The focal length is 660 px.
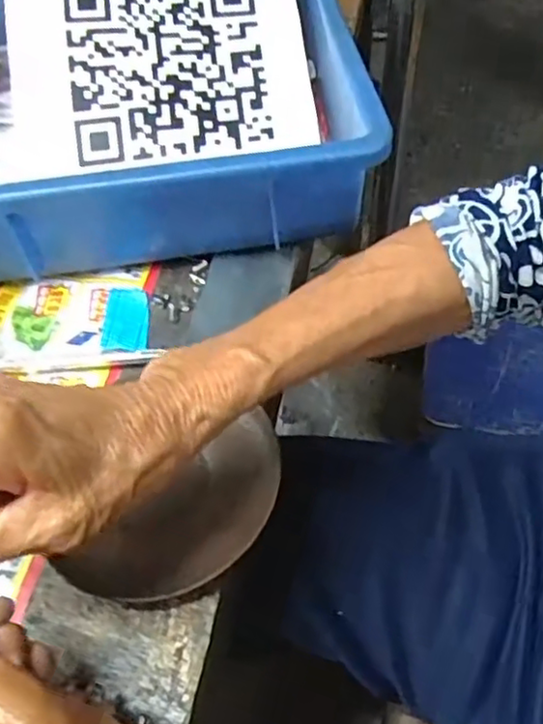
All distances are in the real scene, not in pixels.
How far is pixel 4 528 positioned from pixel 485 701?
0.275 meters

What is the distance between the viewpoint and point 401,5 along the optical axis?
2.364 ft

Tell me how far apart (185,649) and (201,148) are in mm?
324

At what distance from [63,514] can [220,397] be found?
0.227ft

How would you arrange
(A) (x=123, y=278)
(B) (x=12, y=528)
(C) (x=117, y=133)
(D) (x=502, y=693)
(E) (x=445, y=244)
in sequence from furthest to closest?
(C) (x=117, y=133), (A) (x=123, y=278), (D) (x=502, y=693), (E) (x=445, y=244), (B) (x=12, y=528)

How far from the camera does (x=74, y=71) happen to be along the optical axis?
0.466m

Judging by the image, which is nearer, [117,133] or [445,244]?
[445,244]

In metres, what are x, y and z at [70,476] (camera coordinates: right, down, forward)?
(-0.067, 0.038, 0.224)

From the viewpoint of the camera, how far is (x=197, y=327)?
1.263 feet

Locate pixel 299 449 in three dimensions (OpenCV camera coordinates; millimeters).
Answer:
(17, 53, 400)

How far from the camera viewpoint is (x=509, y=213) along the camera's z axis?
29.4 centimetres

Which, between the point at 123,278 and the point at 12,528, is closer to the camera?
the point at 12,528

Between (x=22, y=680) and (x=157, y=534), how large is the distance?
104 mm

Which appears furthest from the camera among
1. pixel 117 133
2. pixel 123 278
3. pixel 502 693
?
pixel 117 133

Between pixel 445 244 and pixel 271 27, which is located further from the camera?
pixel 271 27

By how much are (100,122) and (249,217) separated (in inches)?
6.20

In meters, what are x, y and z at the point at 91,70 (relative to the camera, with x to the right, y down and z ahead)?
(-0.130, -0.211, 0.468)

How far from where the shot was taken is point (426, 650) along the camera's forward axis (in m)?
0.367

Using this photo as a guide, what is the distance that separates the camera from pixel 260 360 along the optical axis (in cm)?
26.4

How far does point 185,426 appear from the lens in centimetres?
24.9

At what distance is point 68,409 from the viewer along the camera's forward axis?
0.755ft

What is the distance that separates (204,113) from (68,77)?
0.328 feet

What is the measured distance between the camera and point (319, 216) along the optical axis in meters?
0.394
